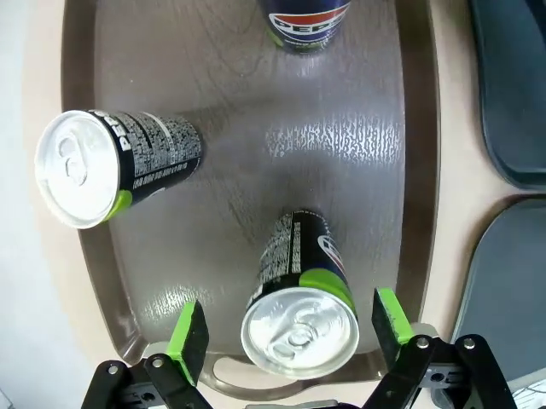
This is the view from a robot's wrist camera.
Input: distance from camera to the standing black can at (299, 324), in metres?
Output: 0.123m
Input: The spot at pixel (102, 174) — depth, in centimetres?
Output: 11.5cm
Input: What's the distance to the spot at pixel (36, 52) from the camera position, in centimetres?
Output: 21.5cm
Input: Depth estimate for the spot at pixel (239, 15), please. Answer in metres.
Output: 0.197m
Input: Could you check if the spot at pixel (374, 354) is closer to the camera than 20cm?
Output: No
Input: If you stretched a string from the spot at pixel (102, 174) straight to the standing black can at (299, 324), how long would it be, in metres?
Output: 0.103m
